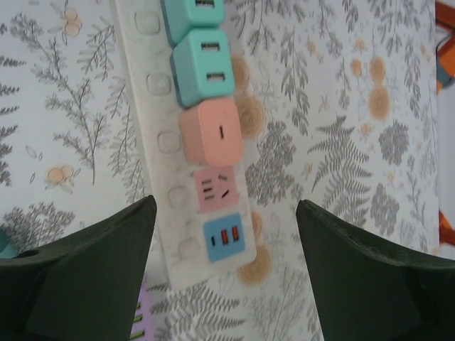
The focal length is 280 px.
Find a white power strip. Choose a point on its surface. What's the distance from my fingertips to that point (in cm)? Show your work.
Where the fingertips would meet: at (225, 205), depth ≈ 14.9 cm
White power strip: at (153, 142), depth ≈ 20.0 cm
Ahead = object depth - fingertip depth = 20.0 - 14.9 = 5.1 cm
Right of the fingertips ≈ -5.2 cm
Down from the fingertips ≈ -3.8 cm
Total distance = sqrt(ahead^2 + right^2 + down^2) = sqrt(5.1^2 + (-5.2)^2 + (-3.8)^2) = 8.2 cm
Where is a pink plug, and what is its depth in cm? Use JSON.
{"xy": [211, 132], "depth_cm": 17.3}
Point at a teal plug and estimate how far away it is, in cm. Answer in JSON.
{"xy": [202, 67], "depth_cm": 16.5}
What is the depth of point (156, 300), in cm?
23.8
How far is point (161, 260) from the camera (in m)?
0.233
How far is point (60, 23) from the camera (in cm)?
19.6
